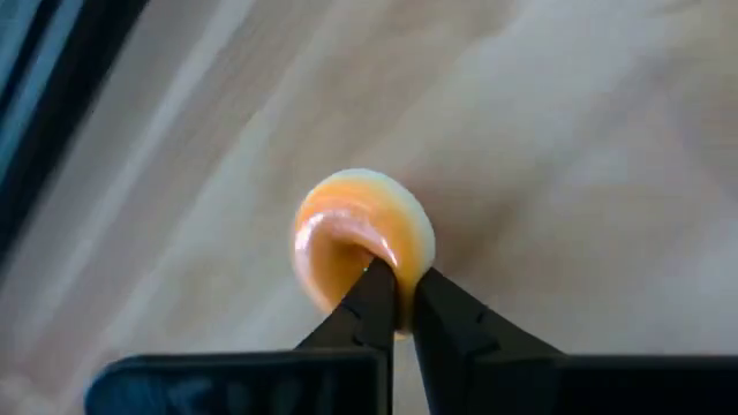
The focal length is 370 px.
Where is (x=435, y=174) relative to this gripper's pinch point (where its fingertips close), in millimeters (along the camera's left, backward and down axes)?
(-9, -2, -30)

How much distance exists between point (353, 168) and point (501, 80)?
49 millimetres

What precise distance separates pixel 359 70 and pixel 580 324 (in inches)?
3.93

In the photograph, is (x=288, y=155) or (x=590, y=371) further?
(x=288, y=155)

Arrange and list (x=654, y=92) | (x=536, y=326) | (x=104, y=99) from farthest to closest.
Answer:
(x=104, y=99) → (x=536, y=326) → (x=654, y=92)

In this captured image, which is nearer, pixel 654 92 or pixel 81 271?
pixel 654 92

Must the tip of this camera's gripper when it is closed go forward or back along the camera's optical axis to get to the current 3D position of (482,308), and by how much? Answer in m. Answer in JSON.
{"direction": "back", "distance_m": 0.034}

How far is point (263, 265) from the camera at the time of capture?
0.439 ft

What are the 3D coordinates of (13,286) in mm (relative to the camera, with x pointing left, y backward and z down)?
(166, -171, 35)

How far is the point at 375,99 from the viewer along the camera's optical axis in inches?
4.38

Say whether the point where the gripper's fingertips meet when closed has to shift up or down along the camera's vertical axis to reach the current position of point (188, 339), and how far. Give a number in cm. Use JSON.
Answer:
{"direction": "down", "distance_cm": 3.3}

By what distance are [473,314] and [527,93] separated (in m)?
0.063

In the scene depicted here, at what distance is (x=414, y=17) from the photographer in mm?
104

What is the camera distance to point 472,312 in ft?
0.241

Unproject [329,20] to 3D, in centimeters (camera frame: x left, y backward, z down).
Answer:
(1.3, -11.0, -5.6)

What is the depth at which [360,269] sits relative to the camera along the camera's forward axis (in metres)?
0.108

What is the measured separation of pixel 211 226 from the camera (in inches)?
5.36

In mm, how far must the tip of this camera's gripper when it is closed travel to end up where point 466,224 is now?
24

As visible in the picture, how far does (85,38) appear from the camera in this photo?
5.01 inches

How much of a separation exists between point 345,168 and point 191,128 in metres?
0.058

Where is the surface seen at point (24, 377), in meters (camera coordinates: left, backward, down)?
(0.172, -0.183, 0.083)

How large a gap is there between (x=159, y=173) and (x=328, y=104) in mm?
71

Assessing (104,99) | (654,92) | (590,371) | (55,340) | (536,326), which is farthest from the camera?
(55,340)

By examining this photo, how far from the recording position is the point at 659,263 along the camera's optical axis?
10.1 centimetres

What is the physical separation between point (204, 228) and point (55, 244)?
78 millimetres

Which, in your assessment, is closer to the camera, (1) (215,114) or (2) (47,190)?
(1) (215,114)

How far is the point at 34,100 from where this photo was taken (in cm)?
13.3
